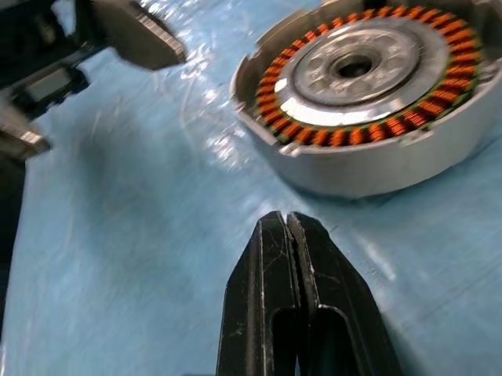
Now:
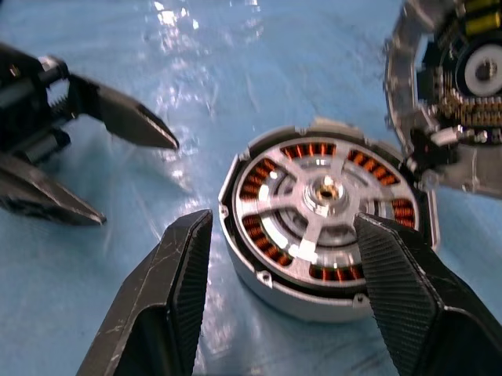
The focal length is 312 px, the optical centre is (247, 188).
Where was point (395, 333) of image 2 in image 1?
on the gripper
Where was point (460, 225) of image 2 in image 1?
out of view
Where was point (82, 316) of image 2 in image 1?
[200, 221]
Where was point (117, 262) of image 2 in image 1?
[214, 171]
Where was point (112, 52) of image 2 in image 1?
hidden
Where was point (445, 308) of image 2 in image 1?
on the gripper
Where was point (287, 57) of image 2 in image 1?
out of view
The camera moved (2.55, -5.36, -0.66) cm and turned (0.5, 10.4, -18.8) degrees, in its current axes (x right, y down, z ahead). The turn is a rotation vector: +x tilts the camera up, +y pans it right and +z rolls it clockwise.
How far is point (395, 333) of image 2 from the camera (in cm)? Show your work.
Match in image 1: it moves with the camera, so can't triangulate
Depth ≈ 7.7 cm
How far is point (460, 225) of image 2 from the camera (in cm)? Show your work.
Match in image 1: out of view, so can't triangulate
Depth ≈ 16.0 cm
